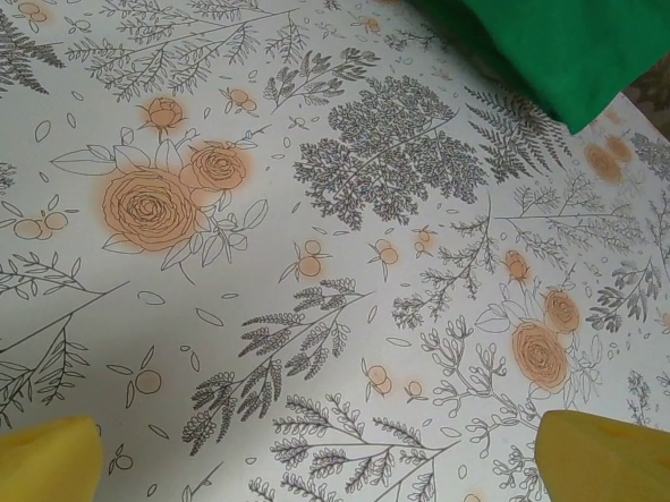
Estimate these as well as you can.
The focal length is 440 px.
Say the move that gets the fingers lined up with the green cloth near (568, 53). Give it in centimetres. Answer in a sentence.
Adjust 17cm to the right and 8cm up.
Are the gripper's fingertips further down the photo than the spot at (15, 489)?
No.
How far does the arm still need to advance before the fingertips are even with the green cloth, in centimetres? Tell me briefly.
26cm more.
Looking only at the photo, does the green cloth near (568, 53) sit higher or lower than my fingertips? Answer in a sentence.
The green cloth near (568, 53) is higher in the photo.
